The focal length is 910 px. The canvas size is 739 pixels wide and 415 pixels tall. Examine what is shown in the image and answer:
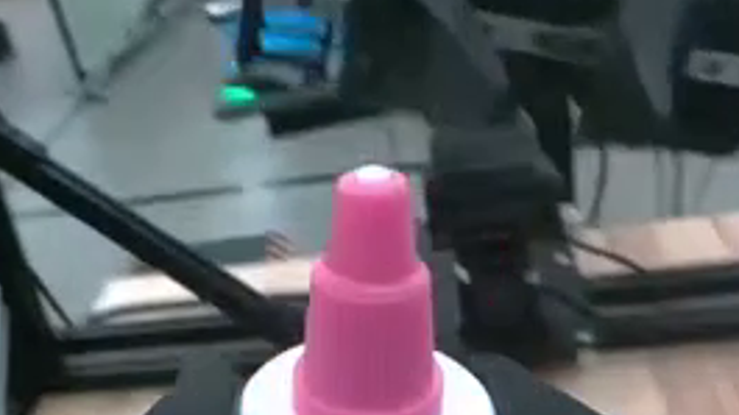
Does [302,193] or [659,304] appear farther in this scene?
[302,193]

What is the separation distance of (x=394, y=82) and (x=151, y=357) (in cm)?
46.9

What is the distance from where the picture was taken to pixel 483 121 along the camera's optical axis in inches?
9.63

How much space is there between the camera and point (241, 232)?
2.870m

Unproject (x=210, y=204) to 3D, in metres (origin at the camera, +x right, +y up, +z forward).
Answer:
(-0.555, 0.009, 3.089)

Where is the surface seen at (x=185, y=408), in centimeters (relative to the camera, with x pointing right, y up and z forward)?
(-1.8, -2.0, 8.7)

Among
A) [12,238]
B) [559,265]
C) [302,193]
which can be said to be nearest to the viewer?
[12,238]

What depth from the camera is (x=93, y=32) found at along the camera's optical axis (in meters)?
4.685

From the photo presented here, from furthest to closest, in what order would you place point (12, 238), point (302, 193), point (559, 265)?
point (302, 193)
point (559, 265)
point (12, 238)

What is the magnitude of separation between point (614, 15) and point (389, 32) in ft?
0.230

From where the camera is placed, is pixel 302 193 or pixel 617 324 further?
pixel 302 193

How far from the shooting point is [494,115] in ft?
0.792

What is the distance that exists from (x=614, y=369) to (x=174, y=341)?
33.2 centimetres

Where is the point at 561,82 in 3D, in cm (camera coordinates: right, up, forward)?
(6.5, 4.3, 32.4)

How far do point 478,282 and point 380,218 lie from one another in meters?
0.558

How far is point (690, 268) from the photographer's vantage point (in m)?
0.697

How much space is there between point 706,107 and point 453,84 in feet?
0.386

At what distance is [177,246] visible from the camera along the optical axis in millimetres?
641

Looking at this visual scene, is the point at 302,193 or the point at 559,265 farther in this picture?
the point at 302,193

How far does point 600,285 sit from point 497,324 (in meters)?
0.103

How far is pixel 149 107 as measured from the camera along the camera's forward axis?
4159 millimetres

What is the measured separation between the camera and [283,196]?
3.071m

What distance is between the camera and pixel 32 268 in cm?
66.8
